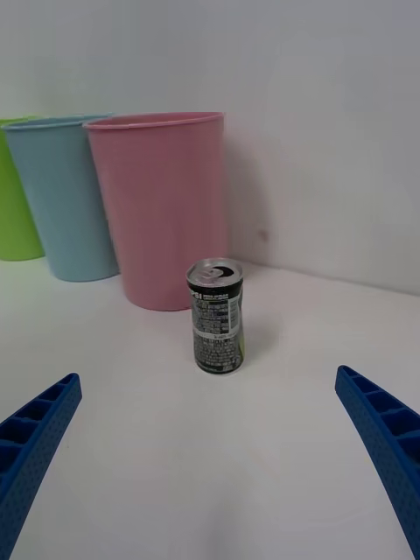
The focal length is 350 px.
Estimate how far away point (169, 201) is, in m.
0.376
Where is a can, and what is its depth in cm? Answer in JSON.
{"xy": [216, 292], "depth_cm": 28.9}
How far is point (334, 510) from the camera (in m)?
0.223
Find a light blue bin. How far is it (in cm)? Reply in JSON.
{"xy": [57, 171], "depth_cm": 44.4}
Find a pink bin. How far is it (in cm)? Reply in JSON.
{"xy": [164, 199], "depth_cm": 37.4}
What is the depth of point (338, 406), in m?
0.295
